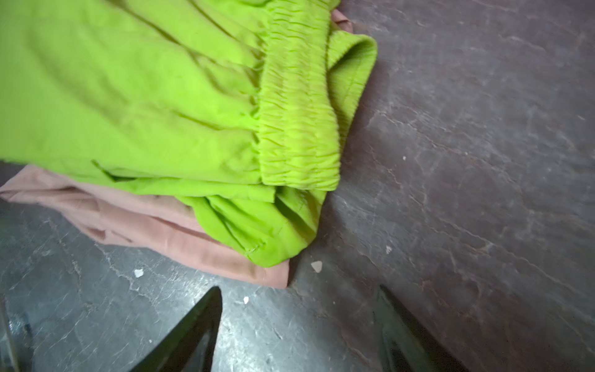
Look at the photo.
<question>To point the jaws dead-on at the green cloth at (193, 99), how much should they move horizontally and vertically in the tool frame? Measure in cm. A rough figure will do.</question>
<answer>The gripper should go 6 centimetres left and 7 centimetres up.</answer>
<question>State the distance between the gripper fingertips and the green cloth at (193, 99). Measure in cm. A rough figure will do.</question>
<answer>The green cloth at (193, 99) is 13 centimetres away.</answer>
